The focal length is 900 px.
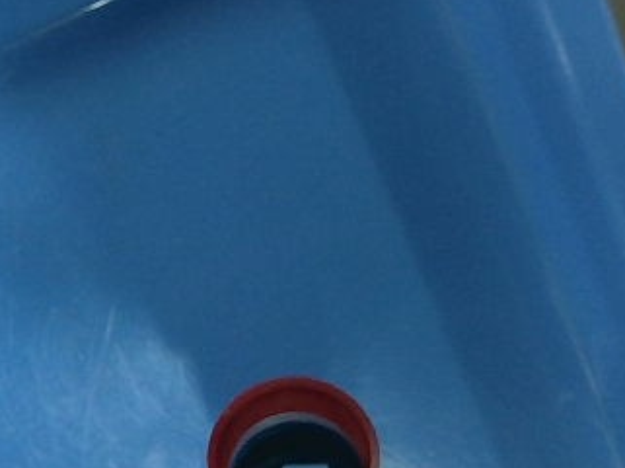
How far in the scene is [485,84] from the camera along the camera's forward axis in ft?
0.74

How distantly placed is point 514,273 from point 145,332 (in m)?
0.10

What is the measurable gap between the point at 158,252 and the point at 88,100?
0.136 ft

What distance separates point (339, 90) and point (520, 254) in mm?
62

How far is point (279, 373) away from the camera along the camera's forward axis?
0.23m

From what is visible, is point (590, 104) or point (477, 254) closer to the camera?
point (590, 104)

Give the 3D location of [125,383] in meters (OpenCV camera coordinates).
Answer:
(-0.049, 0.039, 0.232)

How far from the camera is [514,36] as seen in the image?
21.9 cm

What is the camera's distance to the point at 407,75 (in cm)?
22.3

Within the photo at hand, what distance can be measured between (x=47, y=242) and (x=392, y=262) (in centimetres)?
8.7

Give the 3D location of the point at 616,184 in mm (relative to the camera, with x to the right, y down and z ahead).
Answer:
(70, -11, 215)

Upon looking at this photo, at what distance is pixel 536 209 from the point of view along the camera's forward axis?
9.14 inches

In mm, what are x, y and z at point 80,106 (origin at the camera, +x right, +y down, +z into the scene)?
(-57, -31, 217)

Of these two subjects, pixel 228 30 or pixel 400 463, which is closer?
pixel 228 30

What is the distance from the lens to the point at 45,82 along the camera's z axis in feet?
0.71

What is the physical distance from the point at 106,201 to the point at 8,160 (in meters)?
0.03

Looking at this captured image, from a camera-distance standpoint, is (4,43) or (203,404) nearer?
(4,43)

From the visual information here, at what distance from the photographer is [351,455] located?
0.17m

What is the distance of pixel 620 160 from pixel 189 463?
13.1cm

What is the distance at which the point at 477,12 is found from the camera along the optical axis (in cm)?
22.4

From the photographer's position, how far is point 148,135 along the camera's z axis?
220 mm
